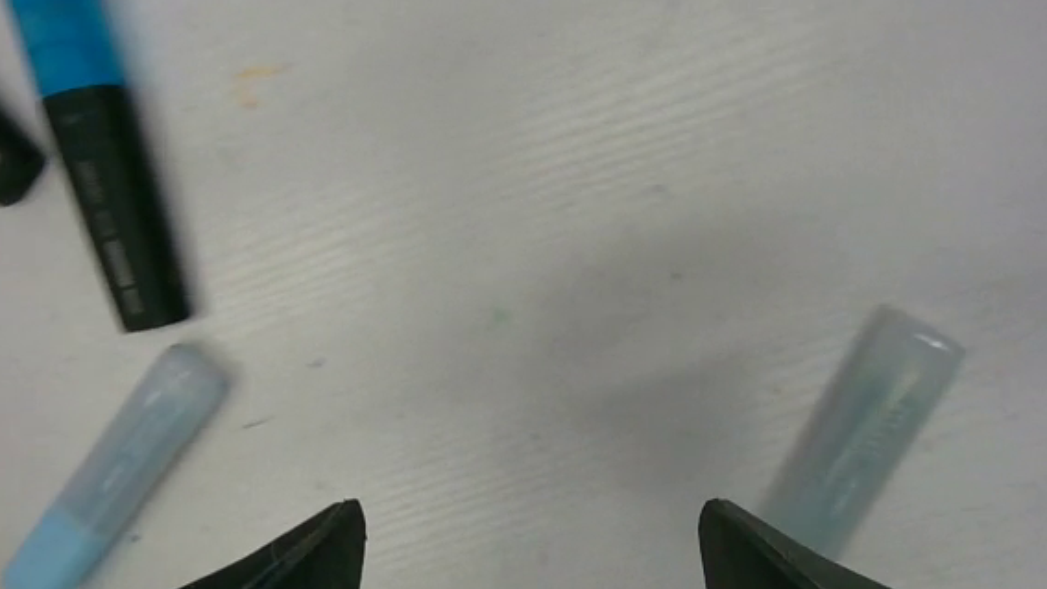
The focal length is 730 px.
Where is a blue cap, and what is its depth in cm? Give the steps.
Position in the image: (56, 6)
Opposite edges: (25, 46), (105, 20)
Apparent size = sqrt((105 - 25)^2 + (46 - 20)^2) = 84 px
Actual size ≈ 2.3 cm
Depth = focal length * actual size / apparent size = 730 * 2.3 / 84 = 20.0 cm
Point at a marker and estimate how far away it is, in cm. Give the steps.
Position in the image: (72, 60)
Opposite edges: (63, 162), (140, 136)
Apparent size = sqrt((140 - 63)^2 + (162 - 136)^2) = 81 px
Actual size ≈ 2.3 cm
Depth = focal length * actual size / apparent size = 730 * 2.3 / 81 = 20.7 cm
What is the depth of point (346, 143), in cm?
21.6
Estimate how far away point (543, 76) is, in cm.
20.2
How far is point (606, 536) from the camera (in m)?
0.233
